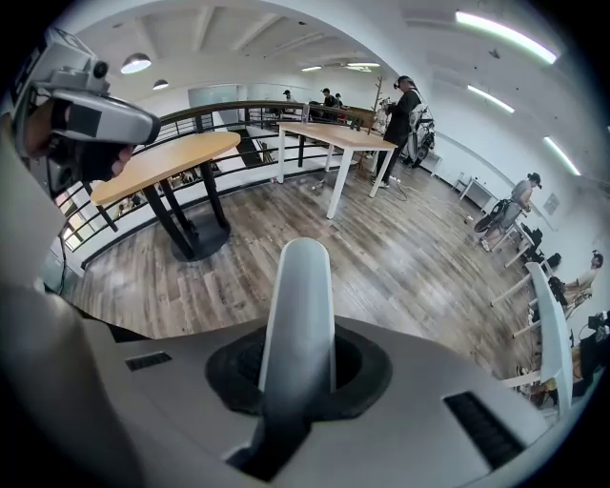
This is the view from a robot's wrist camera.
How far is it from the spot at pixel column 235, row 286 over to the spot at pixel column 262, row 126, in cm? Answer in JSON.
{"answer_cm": 644.7}
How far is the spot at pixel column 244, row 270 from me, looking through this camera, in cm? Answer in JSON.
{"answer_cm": 98.8}
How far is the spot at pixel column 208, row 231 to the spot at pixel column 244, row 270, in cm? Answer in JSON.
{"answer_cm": 57.5}
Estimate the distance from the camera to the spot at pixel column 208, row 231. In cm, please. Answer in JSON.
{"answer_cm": 118.2}
